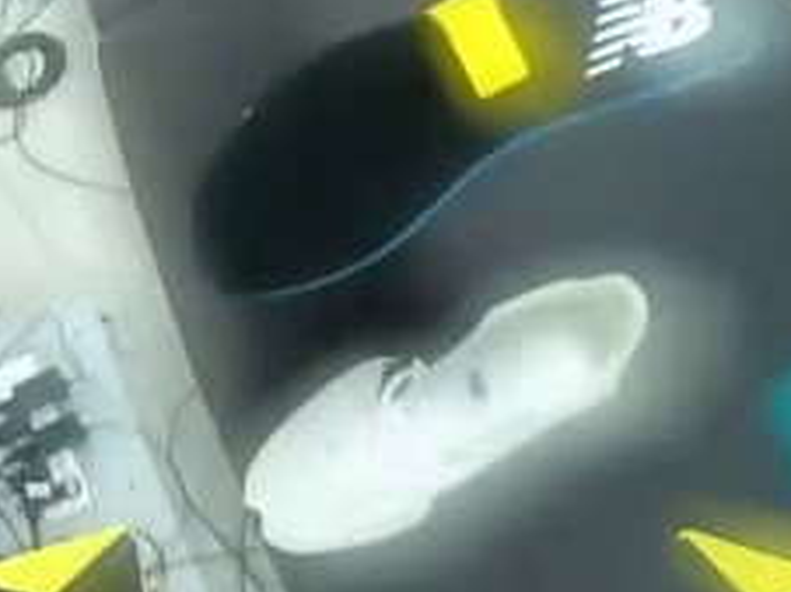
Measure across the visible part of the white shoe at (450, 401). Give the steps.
Actual size: about 27.8 cm
Endpoints: (262, 525), (631, 283)
Size in pixels = sqrt((631 - 262)^2 + (525 - 283)^2) = 441 px
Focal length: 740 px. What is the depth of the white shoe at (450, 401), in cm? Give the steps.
Distance from the camera = focal length * actual size / size in pixels = 740 * 27.8 / 441 = 46.6 cm
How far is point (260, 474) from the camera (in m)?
0.461
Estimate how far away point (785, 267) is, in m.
0.590
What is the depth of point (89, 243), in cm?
133.3
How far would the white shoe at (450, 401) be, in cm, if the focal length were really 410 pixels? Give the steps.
Distance from the camera = focal length * actual size / size in pixels = 410 * 27.8 / 441 = 25.8 cm
